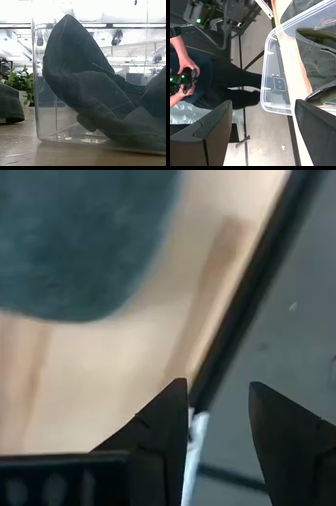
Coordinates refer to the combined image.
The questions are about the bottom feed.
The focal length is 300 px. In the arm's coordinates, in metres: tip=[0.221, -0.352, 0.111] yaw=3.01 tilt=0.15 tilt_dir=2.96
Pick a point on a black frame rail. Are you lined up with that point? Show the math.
Black frame rail: pixel (253, 292)
Where the gripper would land: (187, 315)
Offset right in the image ≈ 0.044 m
Offset up in the image ≈ 0.015 m
Image right, in the arm's axes = (cos(yaw), sin(yaw)) = (cos(3.01), sin(3.01)) = (-0.991, 0.131)
Image up, in the arm's axes = (-sin(yaw), cos(yaw)) = (-0.131, -0.991)
Move = offset right × image right + offset up × image up = 0.044 × (-0.991, 0.131) + 0.015 × (-0.131, -0.991) = (-0.046, -0.009) m
New position = tip + move = (0.221, -0.352) + (-0.046, -0.009) = (0.175, -0.361) m
Length of the move = √((-0.046)² + (-0.009)²) = 0.047 m
Lined up (within 0.02 m)? 0.047 ≥ 0.02, so no
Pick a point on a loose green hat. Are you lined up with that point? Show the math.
Loose green hat: pixel (35, 235)
Where the gripper would land: (187, 315)
Offset right in the image ≈ -0.090 m
Offset up in the image ≈ 0.054 m
Image right, in the arm's axes = (cos(yaw), sin(yaw)) = (cos(3.01), sin(3.01)) = (-0.991, 0.131)
Image up, in the arm's axes = (-sin(yaw), cos(yaw)) = (-0.131, -0.991)
Move = offset right × image right + offset up × image up = -0.090 × (-0.991, 0.131) + 0.054 × (-0.131, -0.991) = (0.082, -0.065) m
New position = tip + move = (0.221, -0.352) + (0.082, -0.065) = (0.303, -0.417) m
Length of the move = √(0.082² + (-0.065)²) = 0.105 m
Lined up (within 0.02 m)? 0.105 ≥ 0.02, so no
